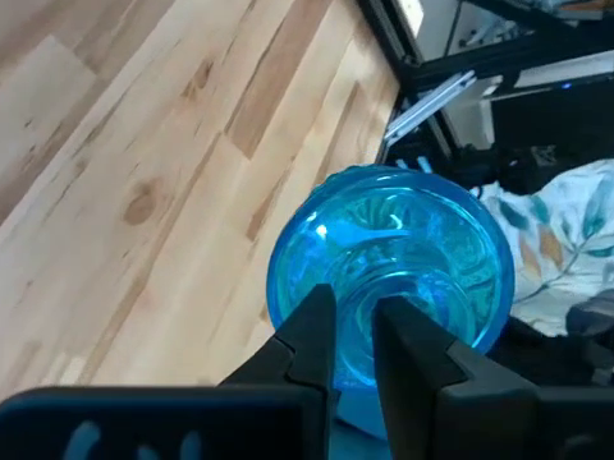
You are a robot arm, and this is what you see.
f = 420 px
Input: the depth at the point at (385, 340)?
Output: 85 mm or so.
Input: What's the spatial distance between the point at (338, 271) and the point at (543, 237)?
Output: Roughly 2412 mm.
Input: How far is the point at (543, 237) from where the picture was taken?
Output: Roughly 2168 mm.
